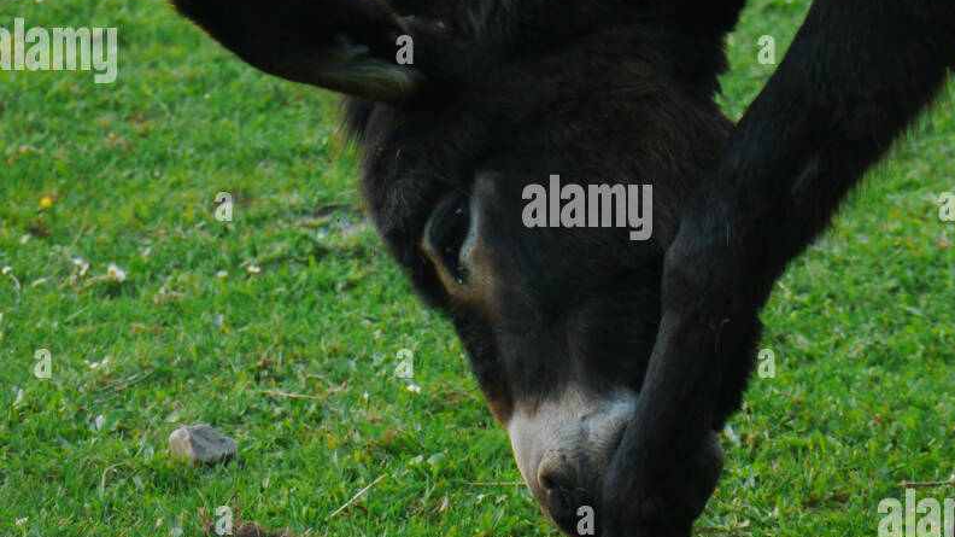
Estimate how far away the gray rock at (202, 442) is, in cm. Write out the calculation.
Endpoints: (167, 444), (238, 444)
Physical size ≈ 22.0 cm
Size in pixels = 238 − 167 = 71 px
Focal length ≈ 1800 px
Distance = focal length × physical size / size in pixels = 1800 × 22.0 / 71 = 557.7 cm
